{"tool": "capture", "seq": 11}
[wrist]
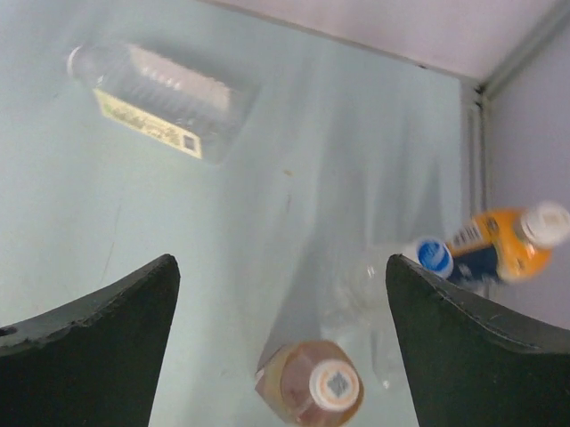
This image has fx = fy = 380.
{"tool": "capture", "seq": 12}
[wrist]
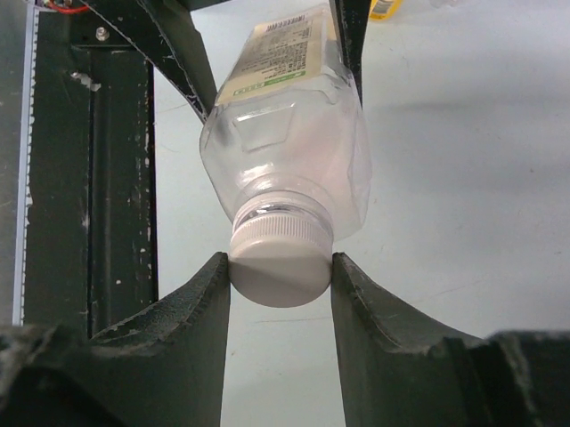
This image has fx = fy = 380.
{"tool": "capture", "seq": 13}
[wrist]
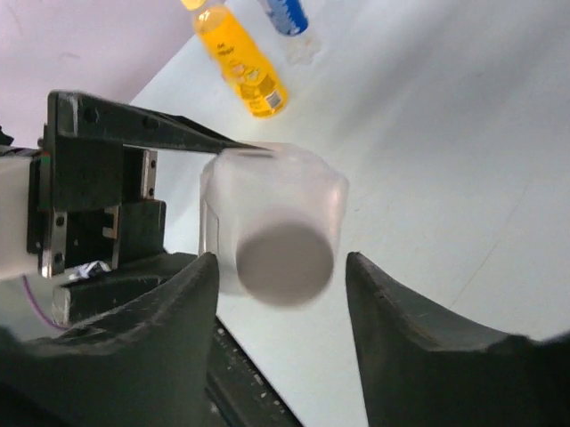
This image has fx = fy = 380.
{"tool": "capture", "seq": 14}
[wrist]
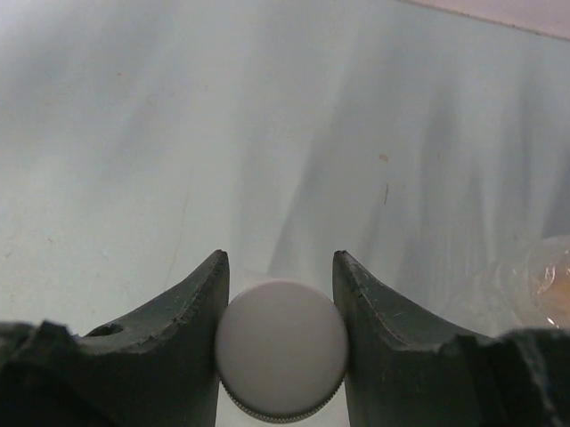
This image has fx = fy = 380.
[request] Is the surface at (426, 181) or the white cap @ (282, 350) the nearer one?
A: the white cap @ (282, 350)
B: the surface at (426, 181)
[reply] A
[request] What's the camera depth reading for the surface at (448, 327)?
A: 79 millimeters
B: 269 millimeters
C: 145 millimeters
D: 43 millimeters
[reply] A
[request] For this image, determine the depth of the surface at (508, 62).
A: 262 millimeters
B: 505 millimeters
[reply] B
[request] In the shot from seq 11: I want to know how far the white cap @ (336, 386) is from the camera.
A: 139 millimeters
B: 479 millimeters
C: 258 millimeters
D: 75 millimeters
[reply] C
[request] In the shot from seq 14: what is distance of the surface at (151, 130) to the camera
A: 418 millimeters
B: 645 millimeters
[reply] A
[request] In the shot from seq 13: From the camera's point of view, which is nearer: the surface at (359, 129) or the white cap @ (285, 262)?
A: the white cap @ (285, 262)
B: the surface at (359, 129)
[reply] A
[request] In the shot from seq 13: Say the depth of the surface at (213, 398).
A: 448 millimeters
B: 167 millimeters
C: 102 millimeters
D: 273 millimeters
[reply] A
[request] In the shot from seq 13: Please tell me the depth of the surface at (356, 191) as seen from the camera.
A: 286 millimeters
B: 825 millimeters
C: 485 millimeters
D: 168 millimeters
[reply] C
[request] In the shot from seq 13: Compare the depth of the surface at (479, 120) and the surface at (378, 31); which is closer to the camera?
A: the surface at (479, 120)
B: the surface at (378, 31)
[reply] A
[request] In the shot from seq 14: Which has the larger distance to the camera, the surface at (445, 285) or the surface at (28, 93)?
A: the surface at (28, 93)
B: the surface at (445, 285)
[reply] A
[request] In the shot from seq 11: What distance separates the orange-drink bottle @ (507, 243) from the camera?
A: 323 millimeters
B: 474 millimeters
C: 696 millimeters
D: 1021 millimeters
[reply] A
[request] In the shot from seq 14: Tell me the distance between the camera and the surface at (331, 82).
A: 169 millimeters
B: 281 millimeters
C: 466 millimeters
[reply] C
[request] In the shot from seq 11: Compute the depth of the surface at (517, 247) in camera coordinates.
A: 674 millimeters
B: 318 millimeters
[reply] B
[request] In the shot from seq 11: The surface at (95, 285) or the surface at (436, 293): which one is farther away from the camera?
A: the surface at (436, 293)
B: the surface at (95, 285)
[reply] B
